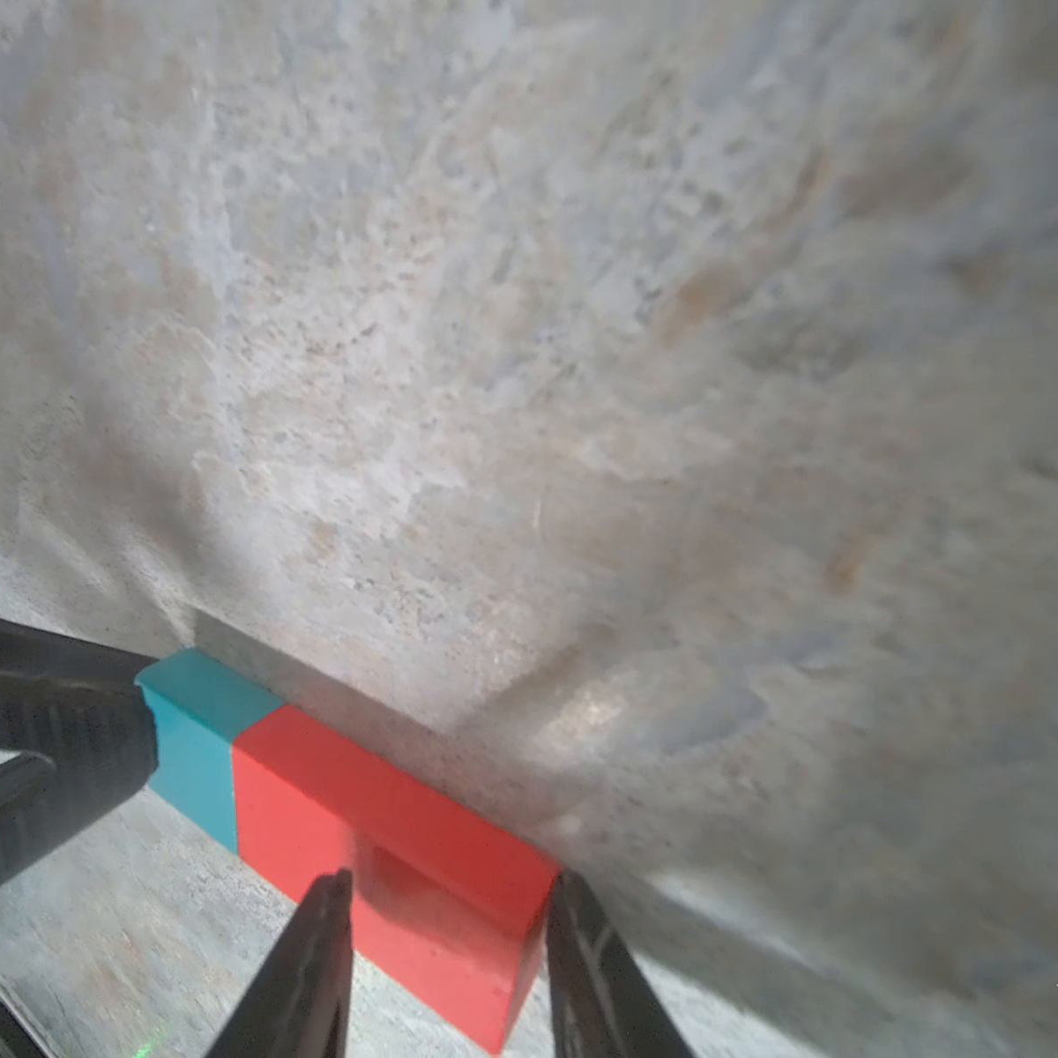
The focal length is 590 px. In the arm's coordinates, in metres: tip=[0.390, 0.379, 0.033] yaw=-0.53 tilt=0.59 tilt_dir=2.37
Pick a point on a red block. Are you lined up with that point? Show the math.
Red block: pixel (384, 796)
Where the gripper would land: (450, 893)
Offset right in the image ≈ -0.016 m
Offset up in the image ≈ 0.008 m
Image right, in the arm's axes = (cos(yaw), sin(yaw)) = (cos(-0.53), sin(-0.53)) = (0.863, -0.506)
Image up, in the arm's axes = (-sin(yaw), cos(yaw)) = (0.506, 0.863)
Move = offset right × image right + offset up × image up = -0.016 × (0.863, -0.506) + 0.008 × (0.506, 0.863) = (-0.010, 0.015) m
Target = tip + move = (0.390, 0.379) + (-0.010, 0.015) = (0.380, 0.394) m
Length of the move = √((-0.010)² + 0.015²) = 0.018 m
Lined up (within 0.02 m)? 0.018 < 0.02, so yes
